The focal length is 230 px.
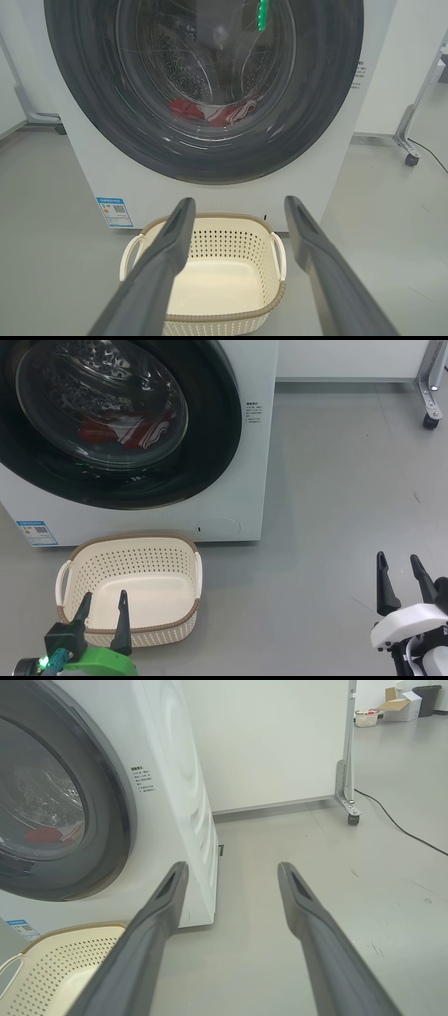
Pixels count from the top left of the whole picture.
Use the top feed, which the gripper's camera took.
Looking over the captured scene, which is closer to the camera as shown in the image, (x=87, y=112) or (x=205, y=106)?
(x=87, y=112)

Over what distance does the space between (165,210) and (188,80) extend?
0.312m

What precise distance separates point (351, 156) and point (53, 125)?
1.430 meters

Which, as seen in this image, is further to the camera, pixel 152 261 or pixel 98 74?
pixel 98 74

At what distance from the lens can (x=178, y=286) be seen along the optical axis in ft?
1.681

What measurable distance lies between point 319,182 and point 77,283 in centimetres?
60.4

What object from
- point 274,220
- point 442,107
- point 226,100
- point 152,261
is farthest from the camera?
point 442,107

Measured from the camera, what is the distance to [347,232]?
656 mm

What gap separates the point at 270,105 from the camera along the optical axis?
44.0 cm

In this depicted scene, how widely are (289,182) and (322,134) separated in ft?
0.425

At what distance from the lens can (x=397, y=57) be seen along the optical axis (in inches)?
34.23

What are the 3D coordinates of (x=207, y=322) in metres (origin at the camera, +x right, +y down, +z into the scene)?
(-0.026, 0.234, 0.333)

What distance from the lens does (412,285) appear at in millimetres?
514

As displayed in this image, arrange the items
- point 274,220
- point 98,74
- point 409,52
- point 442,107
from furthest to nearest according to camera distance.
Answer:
1. point 442,107
2. point 409,52
3. point 274,220
4. point 98,74

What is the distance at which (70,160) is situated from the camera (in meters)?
0.946

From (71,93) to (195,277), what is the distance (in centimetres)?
45.4

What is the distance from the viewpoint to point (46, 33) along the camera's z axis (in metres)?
0.381

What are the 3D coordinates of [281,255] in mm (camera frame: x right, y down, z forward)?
(104, 159, 401)

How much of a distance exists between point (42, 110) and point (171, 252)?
1376 millimetres

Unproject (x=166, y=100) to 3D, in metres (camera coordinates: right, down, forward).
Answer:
(-0.116, -0.135, 0.476)

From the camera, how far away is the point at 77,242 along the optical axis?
2.017 ft

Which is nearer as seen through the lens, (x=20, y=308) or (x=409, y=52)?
(x=20, y=308)

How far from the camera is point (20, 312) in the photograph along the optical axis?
1.514 ft
